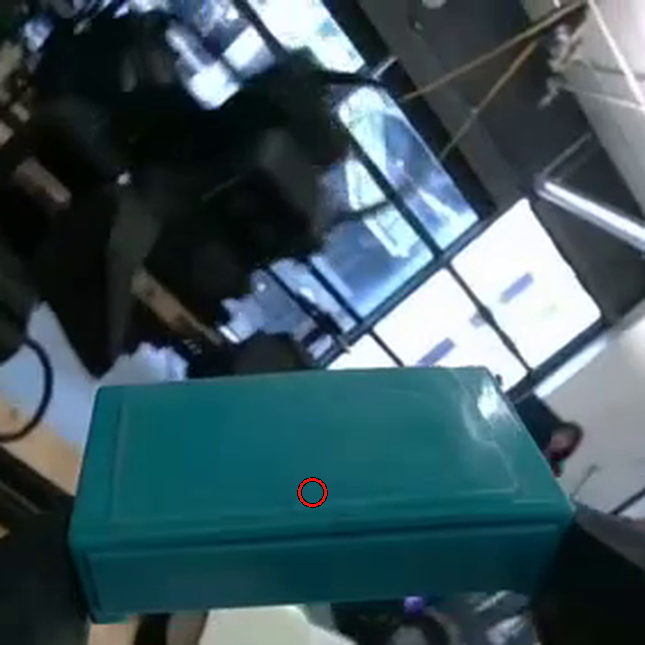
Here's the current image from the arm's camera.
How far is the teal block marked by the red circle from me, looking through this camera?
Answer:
approx. 3.8 inches
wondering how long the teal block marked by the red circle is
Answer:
approx. 2.4 inches
